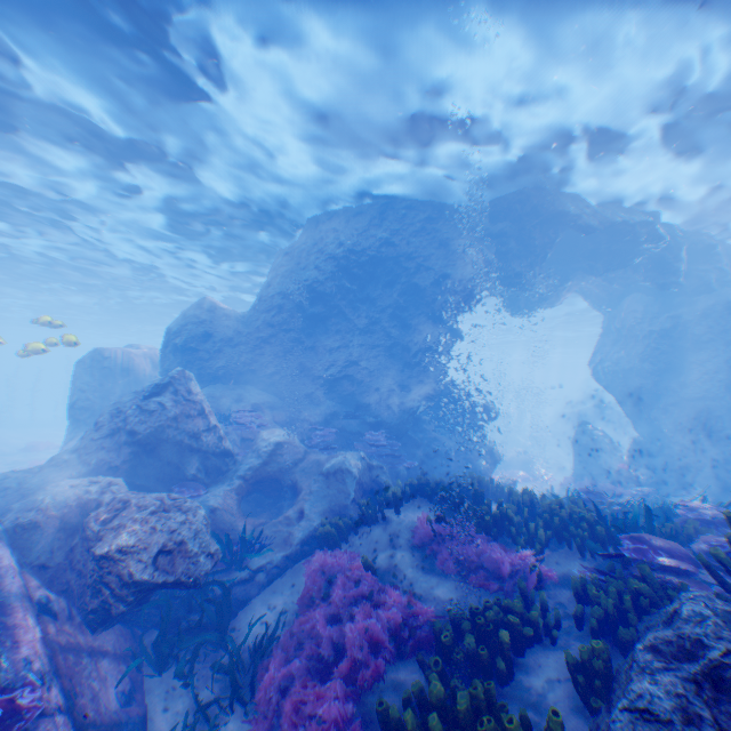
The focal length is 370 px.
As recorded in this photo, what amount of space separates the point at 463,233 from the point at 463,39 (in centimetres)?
774

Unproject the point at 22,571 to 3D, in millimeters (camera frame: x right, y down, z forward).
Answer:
(-5073, 3047, 5402)

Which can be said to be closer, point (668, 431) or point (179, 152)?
point (179, 152)

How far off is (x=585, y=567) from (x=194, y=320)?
14.8 m

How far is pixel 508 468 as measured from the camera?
27453 millimetres

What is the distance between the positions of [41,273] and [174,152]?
858 inches

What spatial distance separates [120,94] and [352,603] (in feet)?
46.2

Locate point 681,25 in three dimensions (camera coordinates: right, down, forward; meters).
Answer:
(6.89, -7.42, 7.98)

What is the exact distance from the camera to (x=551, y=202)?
1440 centimetres

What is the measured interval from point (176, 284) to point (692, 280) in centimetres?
3217

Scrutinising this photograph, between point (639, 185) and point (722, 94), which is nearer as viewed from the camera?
point (722, 94)

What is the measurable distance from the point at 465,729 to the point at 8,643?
5.41m

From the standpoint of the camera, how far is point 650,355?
18.4m

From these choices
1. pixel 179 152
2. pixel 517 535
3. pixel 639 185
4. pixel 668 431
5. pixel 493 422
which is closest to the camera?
pixel 517 535

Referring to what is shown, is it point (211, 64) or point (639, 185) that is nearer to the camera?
point (211, 64)

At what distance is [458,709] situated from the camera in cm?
392

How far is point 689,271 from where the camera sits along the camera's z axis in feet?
57.0

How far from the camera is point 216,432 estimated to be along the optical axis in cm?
1063

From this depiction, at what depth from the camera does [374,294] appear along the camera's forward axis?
15852 millimetres

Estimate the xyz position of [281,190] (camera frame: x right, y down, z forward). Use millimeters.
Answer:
(-3404, -7109, 14820)

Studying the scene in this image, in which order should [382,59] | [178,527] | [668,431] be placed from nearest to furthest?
[178,527], [382,59], [668,431]

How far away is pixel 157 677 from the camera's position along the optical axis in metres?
6.21

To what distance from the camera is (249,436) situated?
13.1m
